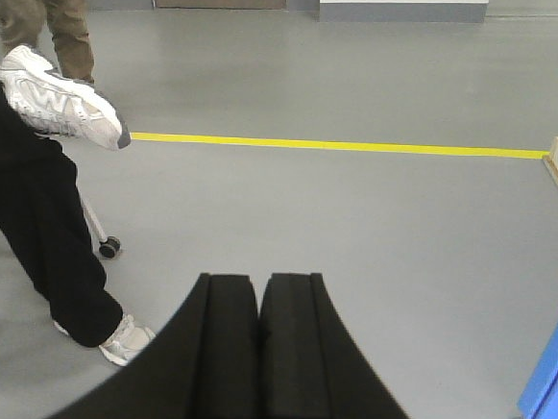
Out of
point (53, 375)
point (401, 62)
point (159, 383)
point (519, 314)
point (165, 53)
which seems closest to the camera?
point (159, 383)

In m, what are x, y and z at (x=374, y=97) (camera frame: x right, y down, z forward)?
(0.433, -0.511, 2.167)

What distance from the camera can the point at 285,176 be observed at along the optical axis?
169.9cm

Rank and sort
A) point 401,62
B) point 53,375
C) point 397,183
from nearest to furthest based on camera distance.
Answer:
point 53,375, point 397,183, point 401,62

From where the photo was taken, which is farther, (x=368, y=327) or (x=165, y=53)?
(x=165, y=53)

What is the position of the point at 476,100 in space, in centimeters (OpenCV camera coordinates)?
(86.5, -47.9, 210.7)

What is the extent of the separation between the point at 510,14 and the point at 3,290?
3.120 meters

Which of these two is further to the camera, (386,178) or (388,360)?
(386,178)

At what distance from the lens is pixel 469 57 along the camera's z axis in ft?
8.139

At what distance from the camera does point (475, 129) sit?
6.292ft

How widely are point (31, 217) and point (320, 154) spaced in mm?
1137

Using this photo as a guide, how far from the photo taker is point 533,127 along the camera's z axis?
1.918 meters

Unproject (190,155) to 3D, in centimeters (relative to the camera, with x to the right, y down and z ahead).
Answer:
(-34.5, -21.1, 183.3)

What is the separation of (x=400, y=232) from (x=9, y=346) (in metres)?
1.101

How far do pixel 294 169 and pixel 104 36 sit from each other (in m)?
1.981

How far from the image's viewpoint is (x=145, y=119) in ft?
6.836

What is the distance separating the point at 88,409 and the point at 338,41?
286.6 centimetres

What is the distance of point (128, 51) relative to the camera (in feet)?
9.060

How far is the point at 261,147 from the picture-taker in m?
1.859

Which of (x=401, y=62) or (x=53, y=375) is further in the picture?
(x=401, y=62)

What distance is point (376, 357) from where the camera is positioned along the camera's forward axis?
113.2cm

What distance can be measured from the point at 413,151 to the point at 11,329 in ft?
4.684

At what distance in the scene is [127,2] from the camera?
3428 millimetres
